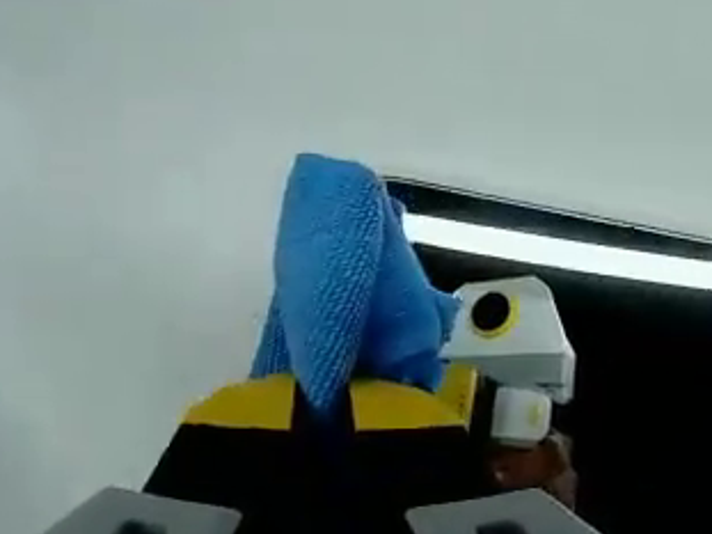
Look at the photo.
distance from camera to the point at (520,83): 13.9 centimetres.
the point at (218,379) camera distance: 15.6 centimetres.
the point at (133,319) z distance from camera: 16.9 centimetres.
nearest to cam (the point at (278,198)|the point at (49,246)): The point at (278,198).
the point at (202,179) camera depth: 16.8 centimetres.
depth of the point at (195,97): 17.4 centimetres.
